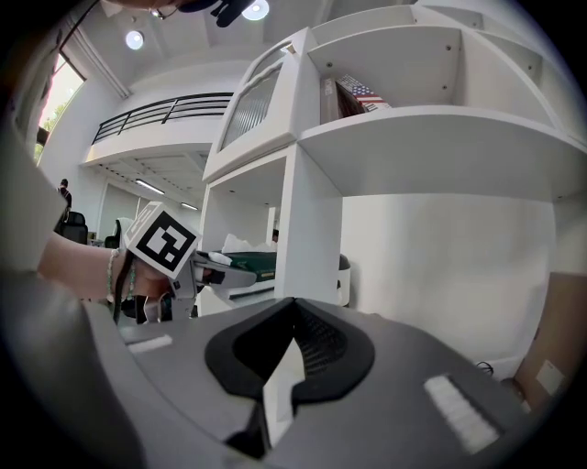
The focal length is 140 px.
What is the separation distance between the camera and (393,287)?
73.4 cm

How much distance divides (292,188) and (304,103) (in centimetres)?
15.9

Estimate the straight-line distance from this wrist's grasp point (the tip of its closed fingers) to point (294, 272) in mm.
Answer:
63

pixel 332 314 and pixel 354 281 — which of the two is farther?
pixel 354 281

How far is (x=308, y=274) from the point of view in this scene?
0.196 meters

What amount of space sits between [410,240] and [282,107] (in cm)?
86.1

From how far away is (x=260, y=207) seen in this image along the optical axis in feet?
1.538

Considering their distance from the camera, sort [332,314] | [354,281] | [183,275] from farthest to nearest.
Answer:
[354,281] → [183,275] → [332,314]

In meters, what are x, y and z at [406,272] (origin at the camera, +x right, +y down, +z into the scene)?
(0.639, 0.231, 0.651)

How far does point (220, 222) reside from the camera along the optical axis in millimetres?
349

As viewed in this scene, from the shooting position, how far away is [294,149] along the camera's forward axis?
168mm

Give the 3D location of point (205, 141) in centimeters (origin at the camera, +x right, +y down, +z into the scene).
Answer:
(-122.8, -125.3, 151.3)

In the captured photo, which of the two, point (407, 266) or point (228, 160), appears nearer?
point (228, 160)

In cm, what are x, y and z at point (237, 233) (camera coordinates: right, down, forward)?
(-17.3, 0.3, 39.6)

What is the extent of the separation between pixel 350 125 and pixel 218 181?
0.953ft

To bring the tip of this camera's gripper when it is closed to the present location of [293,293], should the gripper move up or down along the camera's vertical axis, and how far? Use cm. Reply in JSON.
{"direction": "down", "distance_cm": 2.5}

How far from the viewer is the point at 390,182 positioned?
236 millimetres

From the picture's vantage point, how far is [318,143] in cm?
16.5

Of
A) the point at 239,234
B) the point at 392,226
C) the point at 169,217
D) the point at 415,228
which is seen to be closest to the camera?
the point at 169,217

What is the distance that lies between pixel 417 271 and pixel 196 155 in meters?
3.212

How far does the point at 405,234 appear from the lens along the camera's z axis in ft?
2.258

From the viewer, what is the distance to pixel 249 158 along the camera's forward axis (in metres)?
0.219

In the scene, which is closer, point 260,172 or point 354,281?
point 260,172

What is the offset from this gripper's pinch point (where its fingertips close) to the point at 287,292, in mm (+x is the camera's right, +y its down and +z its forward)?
(-2, 20, 52)

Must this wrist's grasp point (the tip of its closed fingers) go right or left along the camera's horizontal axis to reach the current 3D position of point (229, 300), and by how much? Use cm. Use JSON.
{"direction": "left", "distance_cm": 10.1}

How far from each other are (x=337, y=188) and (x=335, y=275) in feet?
0.643

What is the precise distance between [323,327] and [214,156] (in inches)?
15.90
